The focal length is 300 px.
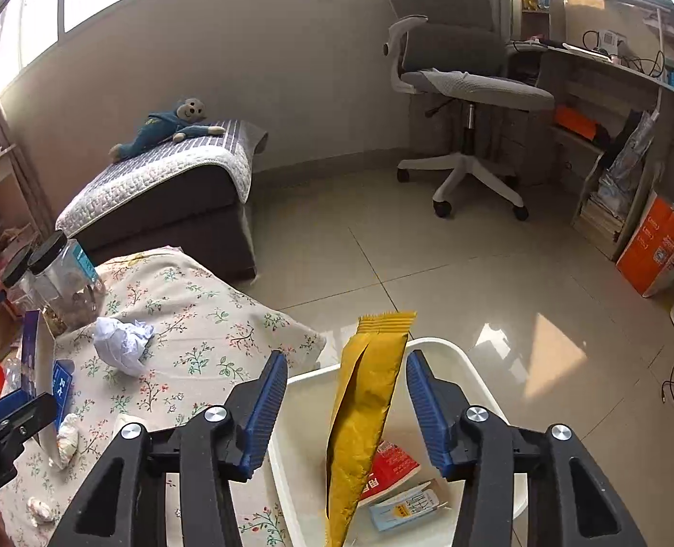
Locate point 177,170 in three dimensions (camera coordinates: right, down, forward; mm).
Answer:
(-353, -230, 559)

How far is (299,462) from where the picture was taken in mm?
271

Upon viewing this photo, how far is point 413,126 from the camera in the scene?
1231 mm

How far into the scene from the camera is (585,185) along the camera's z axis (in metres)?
0.788

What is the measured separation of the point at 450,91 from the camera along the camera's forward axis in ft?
2.286

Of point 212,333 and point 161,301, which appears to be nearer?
point 212,333

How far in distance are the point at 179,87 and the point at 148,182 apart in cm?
67.0

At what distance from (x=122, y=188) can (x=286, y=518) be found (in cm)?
73.0

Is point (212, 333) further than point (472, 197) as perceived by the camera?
No

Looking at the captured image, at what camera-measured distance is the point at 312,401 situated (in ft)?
0.980

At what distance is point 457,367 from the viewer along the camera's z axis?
294 millimetres

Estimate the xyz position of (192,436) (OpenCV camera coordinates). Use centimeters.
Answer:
(-3.9, 4.3, 6.3)

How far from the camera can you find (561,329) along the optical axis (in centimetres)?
58.2

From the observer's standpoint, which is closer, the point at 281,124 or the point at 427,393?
the point at 427,393

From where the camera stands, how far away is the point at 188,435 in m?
0.064

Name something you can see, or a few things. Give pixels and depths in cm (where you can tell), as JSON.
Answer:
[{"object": "yellow wrapper", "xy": [365, 428]}, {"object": "white bin", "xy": [301, 514]}, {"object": "red packet", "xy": [394, 466], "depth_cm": 38.3}, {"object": "small light-blue box", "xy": [404, 509], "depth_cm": 33.6}]

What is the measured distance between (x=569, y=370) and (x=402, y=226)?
0.679m

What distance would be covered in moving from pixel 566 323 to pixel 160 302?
88.8 cm
